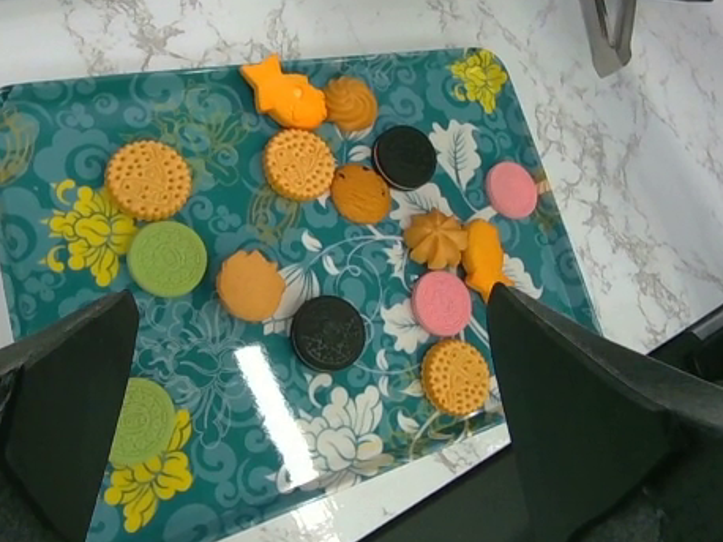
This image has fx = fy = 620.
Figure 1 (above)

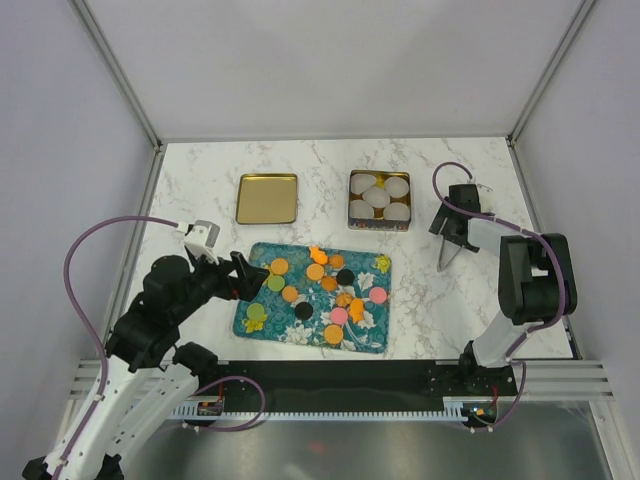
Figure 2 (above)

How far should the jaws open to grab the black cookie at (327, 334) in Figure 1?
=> 4.5 cm or so.
